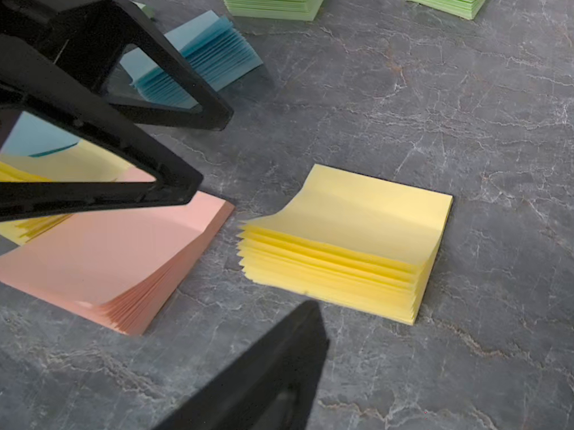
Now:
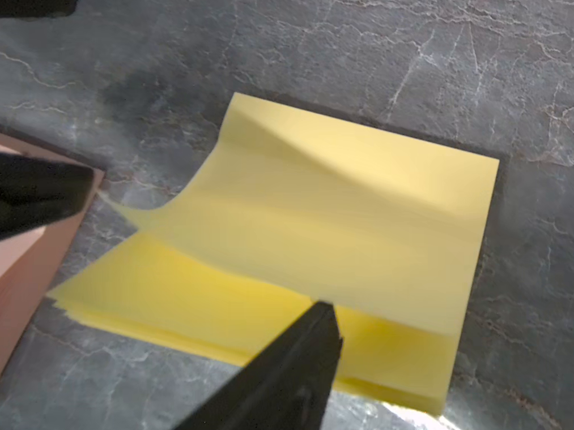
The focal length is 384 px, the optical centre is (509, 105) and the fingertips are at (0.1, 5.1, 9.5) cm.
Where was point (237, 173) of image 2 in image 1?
[311, 202]
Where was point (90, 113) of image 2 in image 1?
[231, 177]
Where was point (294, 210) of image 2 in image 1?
[339, 222]
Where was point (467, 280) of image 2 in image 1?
[431, 249]
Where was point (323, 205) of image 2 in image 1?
[355, 219]
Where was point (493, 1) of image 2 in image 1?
[454, 122]
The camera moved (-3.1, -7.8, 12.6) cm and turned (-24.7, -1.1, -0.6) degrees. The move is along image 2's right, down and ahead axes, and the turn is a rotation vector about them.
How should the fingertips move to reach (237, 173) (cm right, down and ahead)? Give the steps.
In image 1: (311, 202)
Lens distortion: small
Without the rotation = (311, 202) rotated by (24.7, 1.1, 0.6) degrees = (323, 32)
Shift in y = 32 - 173 = -141 px
Pixels from centre = 32 - 105 = -73 px
Depth = (focal length × move down - pixels from centre × move ahead) / shift = (384 × (-7.8) - (-73) × 12.6) / (-141) = (-2995.2 - (-919.8)) / (-141) = -2075.4 / (-141) = 14.7 cm
Right of the camera ≈ -10.5 cm
Down from the camera ≈ 2.5 cm
From the fingertips = (right, down, depth) - fingertips = (-10.5, 2.5, 14.7) - (0.1, 5.1, 9.5) = (-10.6, -2.6, 5.2) cm
Between the fingers? no
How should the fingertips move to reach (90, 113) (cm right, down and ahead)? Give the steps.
In image 1: (231, 177)
Lens distortion: small
Without the rotation = (231, 177) rotated by (24.7, 1.1, 0.6) degrees = (238, 6)
Shift in x = 238 - 90 = 148 px
Pixels from centre = 238 - 509 = -271 px
Depth = (focal length × move right - pixels from centre × move ahead) / shift = (384 × (-3.1) - (-271) × 12.6) / 148 = (-1190.4 - (-3414.6)) / 148 = 2224.2 / 148 = 15.0 cm
Right of the camera = (x - centre x) × depth / focal length = (90 - 509) × 15.0 / 384 = -16.4 cm
Down from the camera = (y - centre y) × depth / focal length = (113 - 105) × 15.0 / 384 = 0.3 cm
From the fingertips = (right, down, depth) - fingertips = (-16.4, 0.3, 15.0) - (0.1, 5.1, 9.5) = (-16.5, -4.8, 5.5) cm
Between the fingers? no
